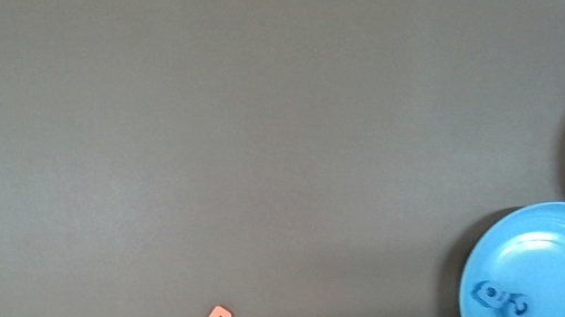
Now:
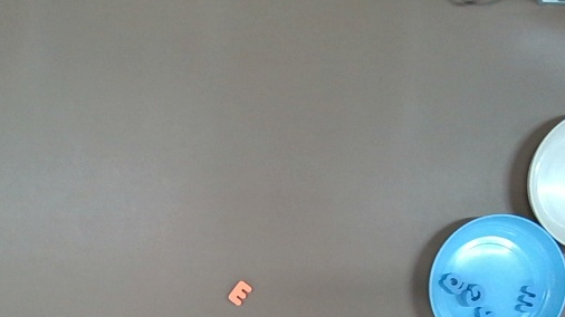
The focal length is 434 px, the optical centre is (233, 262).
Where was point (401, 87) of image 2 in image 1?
[411, 44]
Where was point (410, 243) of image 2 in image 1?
[432, 246]
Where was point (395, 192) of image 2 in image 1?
[410, 181]
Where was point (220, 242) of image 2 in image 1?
[188, 258]
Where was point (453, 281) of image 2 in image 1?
[491, 291]
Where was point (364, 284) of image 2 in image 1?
[375, 300]
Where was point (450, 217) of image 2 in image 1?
[483, 208]
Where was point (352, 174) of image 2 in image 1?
[352, 161]
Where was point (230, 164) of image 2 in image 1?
[195, 158]
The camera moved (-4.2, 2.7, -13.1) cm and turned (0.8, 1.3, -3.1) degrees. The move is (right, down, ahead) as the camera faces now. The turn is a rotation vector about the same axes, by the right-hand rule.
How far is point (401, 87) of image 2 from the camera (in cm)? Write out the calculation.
Match in image 1: (411, 44)
Lens distortion: small
With the camera's turn undone = (411, 44) rotated by (-0.8, -1.3, 3.1) degrees = (410, 63)
Parallax in y = 63 - 87 = -24 px
Pixels from centre = 63 - 262 = -199 px
Depth = (focal length × move down - pixels from centre × move ahead) / parallax = (434 × 2.7 - (-199) × (-13.1)) / (-24) = (1171.8 - 2606.9) / (-24) = -1435.1 / (-24) = 59.8 cm
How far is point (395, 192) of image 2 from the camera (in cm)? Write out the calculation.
Match in image 1: (410, 181)
Lens distortion: small
With the camera's turn undone = (410, 181) rotated by (-0.8, -1.3, 3.1) degrees = (402, 197)
Parallax in x = 402 - 395 = 7 px, too small to triangulate
Depth by eye ≈ 60.9 cm
